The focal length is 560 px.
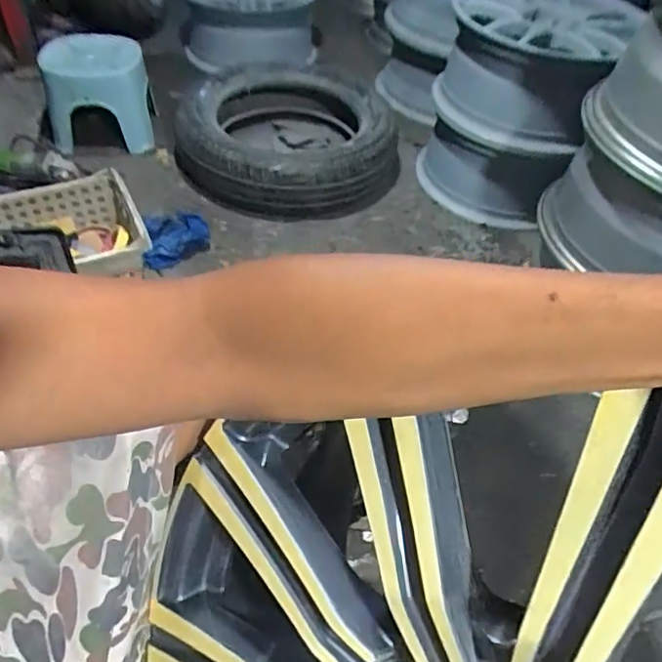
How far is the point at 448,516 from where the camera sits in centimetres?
33.0

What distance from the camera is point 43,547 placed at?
15.21 inches

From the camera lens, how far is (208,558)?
0.49m

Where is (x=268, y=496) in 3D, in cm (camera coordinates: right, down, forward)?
(-4.6, 12.2, 41.3)

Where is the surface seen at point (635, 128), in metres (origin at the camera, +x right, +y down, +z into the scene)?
(0.407, -0.271, 0.748)

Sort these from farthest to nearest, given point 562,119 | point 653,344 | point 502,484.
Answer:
point 562,119 → point 502,484 → point 653,344

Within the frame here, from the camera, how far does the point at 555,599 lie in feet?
0.93

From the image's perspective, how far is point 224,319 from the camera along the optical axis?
0.24 metres

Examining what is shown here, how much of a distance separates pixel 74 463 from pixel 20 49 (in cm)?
188.3

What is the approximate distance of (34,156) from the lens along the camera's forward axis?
1384mm

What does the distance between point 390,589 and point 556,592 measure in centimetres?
10.6

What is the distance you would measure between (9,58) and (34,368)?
6.665 ft

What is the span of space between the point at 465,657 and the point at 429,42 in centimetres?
169.1

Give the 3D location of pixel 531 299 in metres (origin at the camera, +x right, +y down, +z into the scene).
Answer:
(0.076, -0.012, 0.212)

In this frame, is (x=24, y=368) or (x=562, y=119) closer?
(x=24, y=368)

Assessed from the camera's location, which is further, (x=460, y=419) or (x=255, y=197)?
(x=255, y=197)

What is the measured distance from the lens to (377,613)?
38.4 centimetres

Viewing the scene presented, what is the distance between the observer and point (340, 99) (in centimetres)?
164.0

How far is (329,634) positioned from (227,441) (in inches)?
6.11

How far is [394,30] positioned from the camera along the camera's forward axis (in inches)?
63.47

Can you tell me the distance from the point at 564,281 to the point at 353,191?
1218 millimetres

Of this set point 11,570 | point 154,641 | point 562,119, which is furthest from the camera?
point 562,119

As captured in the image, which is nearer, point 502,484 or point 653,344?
point 653,344
